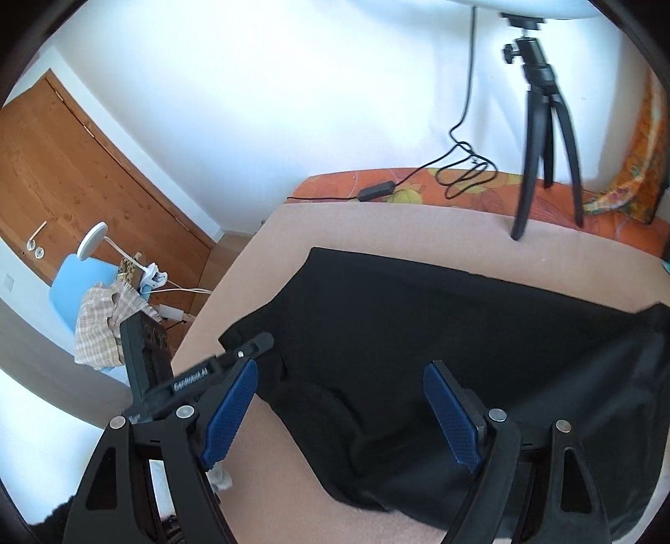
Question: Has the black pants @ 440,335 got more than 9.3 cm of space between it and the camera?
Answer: yep

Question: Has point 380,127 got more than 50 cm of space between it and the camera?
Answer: nope

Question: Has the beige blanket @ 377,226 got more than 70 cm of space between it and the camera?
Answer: nope

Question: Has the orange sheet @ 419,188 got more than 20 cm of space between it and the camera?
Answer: yep

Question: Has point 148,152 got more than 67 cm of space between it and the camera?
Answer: yep

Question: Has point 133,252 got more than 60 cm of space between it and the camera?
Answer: yep

